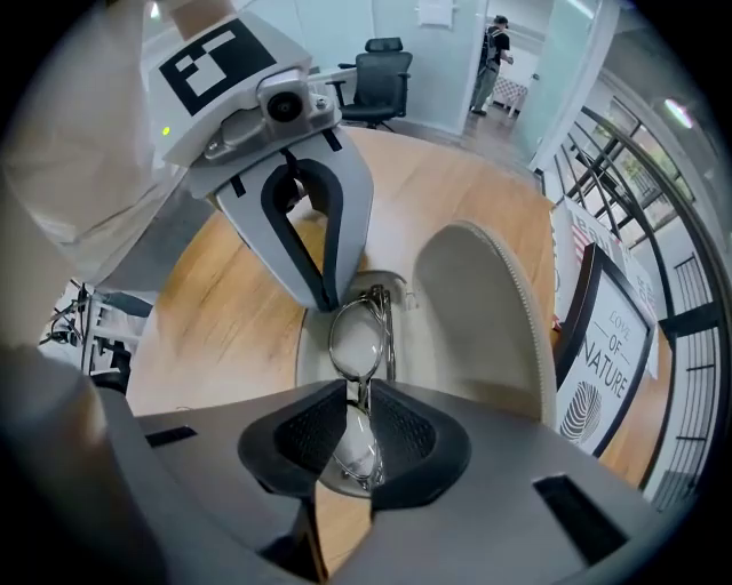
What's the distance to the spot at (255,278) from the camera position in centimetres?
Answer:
18.2 cm
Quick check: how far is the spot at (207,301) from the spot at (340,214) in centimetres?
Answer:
21.5 cm
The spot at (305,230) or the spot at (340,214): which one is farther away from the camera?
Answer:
the spot at (305,230)
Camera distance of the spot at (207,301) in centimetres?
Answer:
18.4 cm
